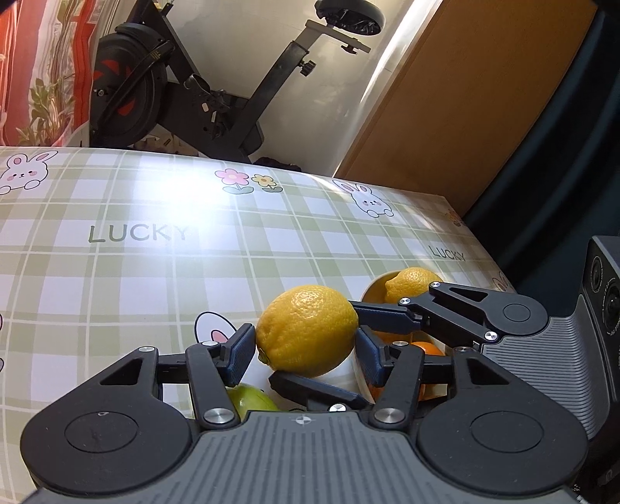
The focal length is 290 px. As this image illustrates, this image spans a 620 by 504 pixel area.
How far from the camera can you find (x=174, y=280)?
19.0 centimetres

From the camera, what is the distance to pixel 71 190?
0.636 ft

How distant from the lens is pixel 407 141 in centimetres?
51.3

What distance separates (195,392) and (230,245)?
17.6 cm

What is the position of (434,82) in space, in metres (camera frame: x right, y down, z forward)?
(0.234, -0.331, 0.421)

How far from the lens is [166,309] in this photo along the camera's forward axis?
0.173 m

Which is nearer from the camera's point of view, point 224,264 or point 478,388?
point 478,388

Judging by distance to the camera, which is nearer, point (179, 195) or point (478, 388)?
point (478, 388)

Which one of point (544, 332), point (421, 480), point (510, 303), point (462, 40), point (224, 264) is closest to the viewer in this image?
point (421, 480)

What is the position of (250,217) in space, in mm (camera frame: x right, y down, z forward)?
(-53, -43, 269)

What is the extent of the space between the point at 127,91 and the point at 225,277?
91.4 cm

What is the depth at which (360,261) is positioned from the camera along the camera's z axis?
11.52 inches

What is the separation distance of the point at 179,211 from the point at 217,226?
0.038 m

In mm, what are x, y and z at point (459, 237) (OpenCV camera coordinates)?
(268, -45, 459)

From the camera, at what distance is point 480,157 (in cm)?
50.4

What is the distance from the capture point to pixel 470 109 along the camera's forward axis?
44.0 centimetres

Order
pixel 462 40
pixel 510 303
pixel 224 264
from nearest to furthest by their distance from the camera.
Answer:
pixel 510 303 → pixel 224 264 → pixel 462 40

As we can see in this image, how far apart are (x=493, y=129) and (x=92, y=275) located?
0.667 meters

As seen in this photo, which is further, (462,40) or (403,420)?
(462,40)

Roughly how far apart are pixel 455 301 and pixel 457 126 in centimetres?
46.8

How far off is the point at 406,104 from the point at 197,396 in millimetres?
559

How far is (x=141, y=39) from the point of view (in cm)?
58.6

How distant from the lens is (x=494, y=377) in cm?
7.0
